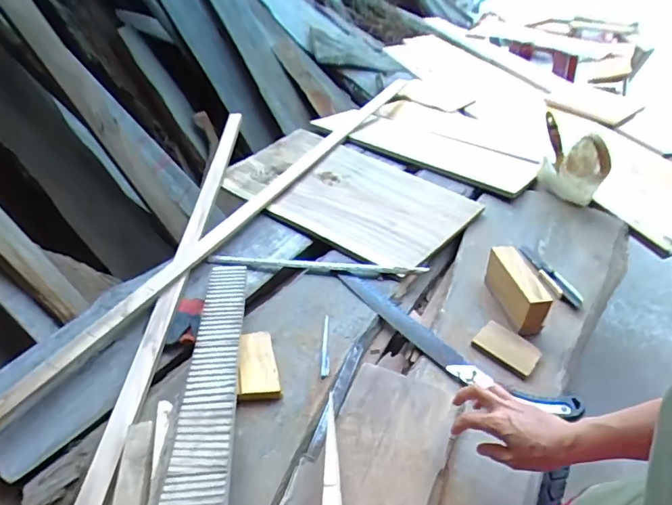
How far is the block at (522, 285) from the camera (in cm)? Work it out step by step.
Edge pixels: (489, 252), (543, 324)
Actual size parallel to the image plane ~ 16.0 cm
Size in the image = sqrt((543 - 489)**2 + (324 - 252)**2) = 90 px
Focal length ~ 460 px
Distance = focal length * actual size / size in the image = 460 * 16.0 / 90 = 81.8 cm
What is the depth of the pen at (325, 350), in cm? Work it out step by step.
Edge pixels: (325, 316), (325, 378)
Actual size parallel to the image plane ~ 10.5 cm
Size in the image = 378 - 316 = 62 px
Distance = focal length * actual size / size in the image = 460 * 10.5 / 62 = 77.9 cm
